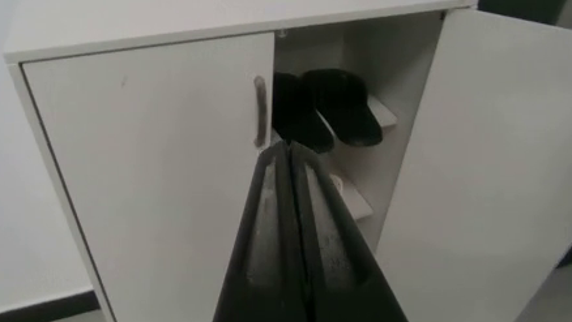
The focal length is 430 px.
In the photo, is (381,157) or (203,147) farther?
(381,157)

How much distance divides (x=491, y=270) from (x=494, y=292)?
41 millimetres

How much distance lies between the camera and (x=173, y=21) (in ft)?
1.185

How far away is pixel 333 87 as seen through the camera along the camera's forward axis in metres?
0.629

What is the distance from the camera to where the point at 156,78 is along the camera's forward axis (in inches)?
14.31

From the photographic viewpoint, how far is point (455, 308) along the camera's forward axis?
67.3 cm

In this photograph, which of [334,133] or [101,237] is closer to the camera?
[101,237]

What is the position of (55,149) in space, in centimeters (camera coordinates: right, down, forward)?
(-20.3, -1.0, 36.0)

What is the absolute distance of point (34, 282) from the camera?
755mm

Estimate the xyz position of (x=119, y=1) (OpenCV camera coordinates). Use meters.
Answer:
(-0.158, -0.151, 0.397)

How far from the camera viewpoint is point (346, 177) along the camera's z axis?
777mm

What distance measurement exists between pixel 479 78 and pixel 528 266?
0.860 feet

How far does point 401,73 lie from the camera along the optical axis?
573mm

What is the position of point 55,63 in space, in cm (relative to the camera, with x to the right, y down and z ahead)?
(-17.9, -7.6, 32.0)

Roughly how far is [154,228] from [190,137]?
0.123 m

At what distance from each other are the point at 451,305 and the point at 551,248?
7.50 inches

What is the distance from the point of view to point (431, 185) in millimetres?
581

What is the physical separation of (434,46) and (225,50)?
0.253 m

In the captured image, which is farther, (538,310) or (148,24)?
(538,310)

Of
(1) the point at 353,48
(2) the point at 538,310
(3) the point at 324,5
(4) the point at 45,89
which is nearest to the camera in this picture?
(4) the point at 45,89

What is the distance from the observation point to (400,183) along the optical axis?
602mm

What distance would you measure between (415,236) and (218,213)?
31.0cm

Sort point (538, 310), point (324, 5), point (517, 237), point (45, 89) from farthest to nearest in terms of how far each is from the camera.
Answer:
point (538, 310), point (517, 237), point (324, 5), point (45, 89)
